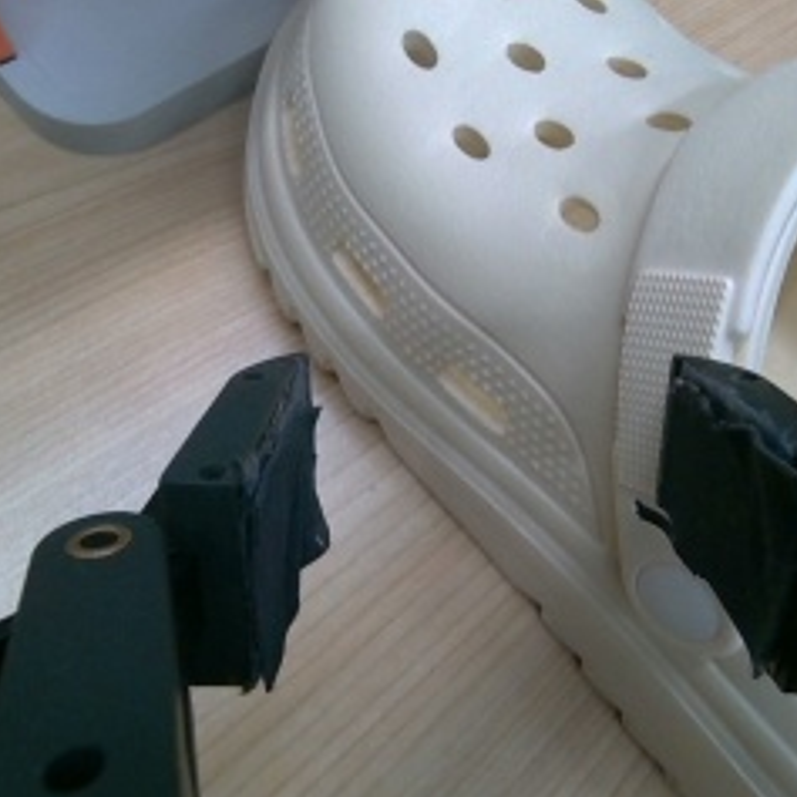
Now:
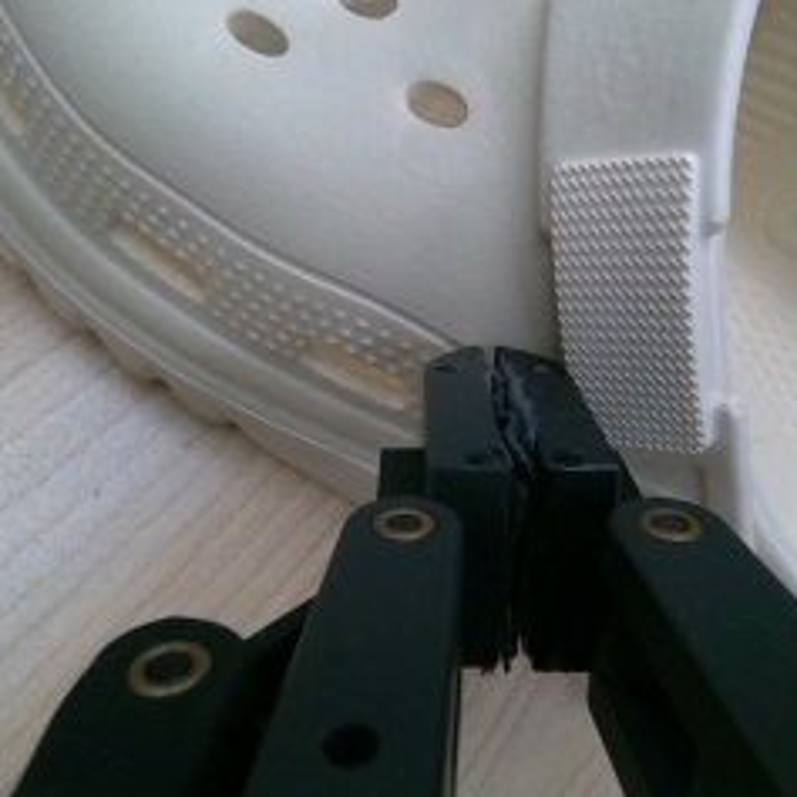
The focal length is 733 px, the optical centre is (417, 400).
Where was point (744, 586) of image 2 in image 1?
on the gripper
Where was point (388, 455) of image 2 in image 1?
on the gripper
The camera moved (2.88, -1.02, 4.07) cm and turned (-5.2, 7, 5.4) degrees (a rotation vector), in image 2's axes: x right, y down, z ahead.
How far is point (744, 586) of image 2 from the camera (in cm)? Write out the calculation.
Same point in image 1: it moves with the camera, so can't triangulate
Depth ≈ 6.4 cm
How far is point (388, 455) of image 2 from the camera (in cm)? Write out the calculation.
Same point in image 1: it moves with the camera, so can't triangulate
Depth ≈ 9.2 cm
